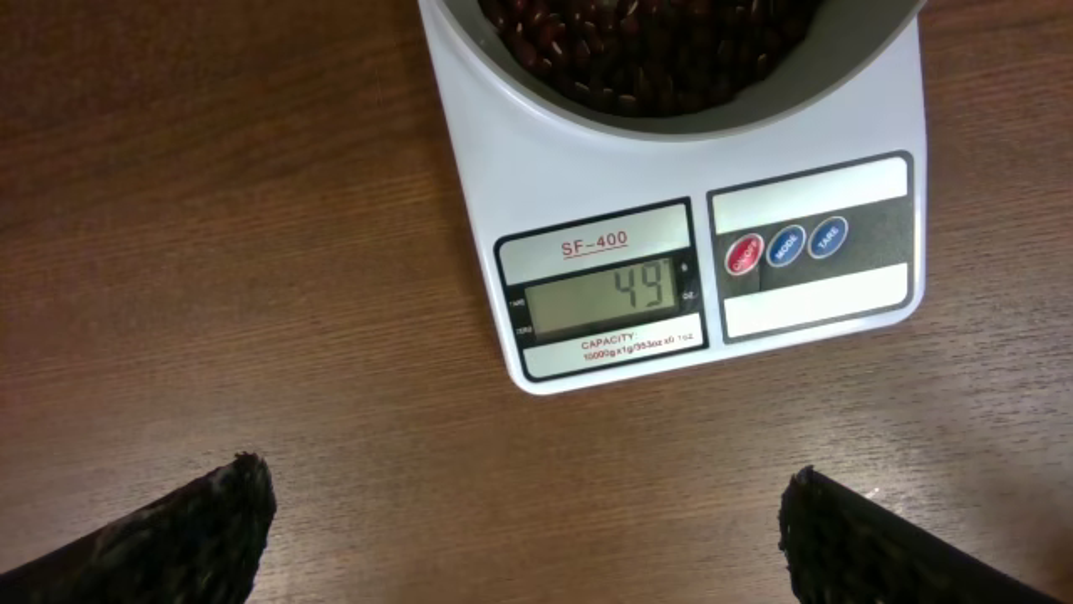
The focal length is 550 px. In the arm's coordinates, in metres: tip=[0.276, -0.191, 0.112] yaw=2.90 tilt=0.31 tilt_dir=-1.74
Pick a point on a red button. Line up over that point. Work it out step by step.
Red button: pixel (746, 249)
Where the gripper would land: (541, 352)
Error right in the image ≈ 0.071 m
Error up in the image ≈ 0.039 m
Image right, in the arm's axes = (cos(yaw), sin(yaw)) = (cos(2.90), sin(2.90)) = (-0.971, 0.239)
Image up, in the arm's axes = (-sin(yaw), cos(yaw)) = (-0.239, -0.971)
Move = error right * image right + error up * image up = 0.071 * (-0.971, 0.239) + 0.039 * (-0.239, -0.971) = (-0.078, -0.021) m
New position = tip + move = (0.276, -0.191) + (-0.078, -0.021) = (0.198, -0.212) m
Distance to move = sqrt((-0.078)^2 + (-0.021)^2) = 0.081 m
Lined up before the move (within 0.02 m)? 0.081 >= 0.02, so no
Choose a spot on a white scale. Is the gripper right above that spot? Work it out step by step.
White scale: pixel (679, 254)
Where the gripper would land: (541, 352)
Error right in the image ≈ 0.047 m
Error up in the image ≈ 0.037 m
Image right, in the arm's axes = (cos(yaw), sin(yaw)) = (cos(2.90), sin(2.90)) = (-0.971, 0.239)
Image up, in the arm's axes = (-sin(yaw), cos(yaw)) = (-0.239, -0.971)
Move = error right * image right + error up * image up = 0.047 * (-0.971, 0.239) + 0.037 * (-0.239, -0.971) = (-0.054, -0.025) m
New position = tip + move = (0.276, -0.191) + (-0.054, -0.025) = (0.222, -0.216) m
Distance to move = sqrt((-0.054)^2 + (-0.025)^2) = 0.060 m
Lined up (within 0.02 m)? 0.060 >= 0.02, so no
